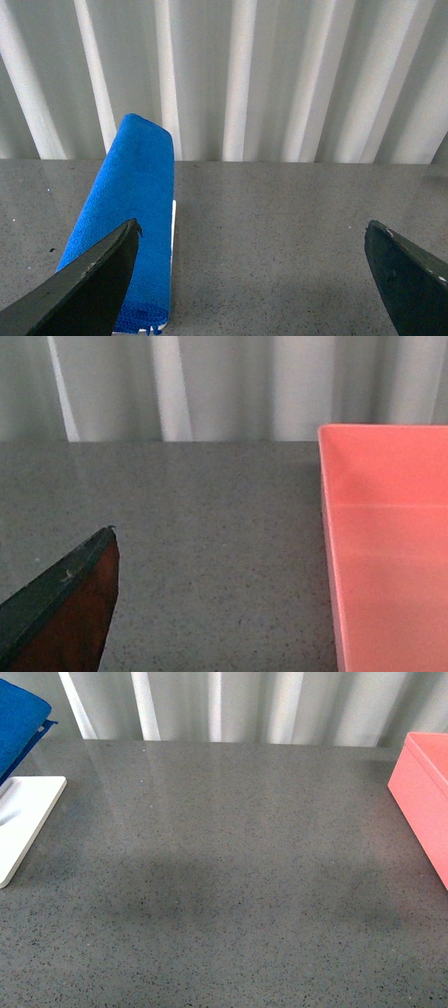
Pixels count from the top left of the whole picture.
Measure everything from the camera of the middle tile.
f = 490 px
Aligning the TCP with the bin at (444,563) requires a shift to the right.
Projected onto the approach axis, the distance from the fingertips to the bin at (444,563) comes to 29.0 cm.
